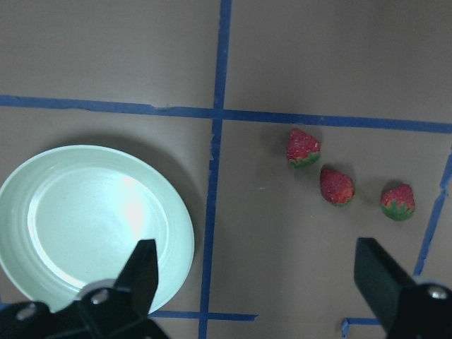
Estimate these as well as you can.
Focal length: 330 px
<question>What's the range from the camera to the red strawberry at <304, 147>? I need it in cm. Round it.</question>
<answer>30 centimetres.</answer>
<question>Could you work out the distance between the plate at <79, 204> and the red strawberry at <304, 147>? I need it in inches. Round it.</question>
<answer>9 inches.</answer>
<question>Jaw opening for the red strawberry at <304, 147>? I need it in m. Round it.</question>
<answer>0.03 metres.</answer>
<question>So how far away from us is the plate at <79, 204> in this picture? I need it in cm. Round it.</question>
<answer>33 centimetres.</answer>
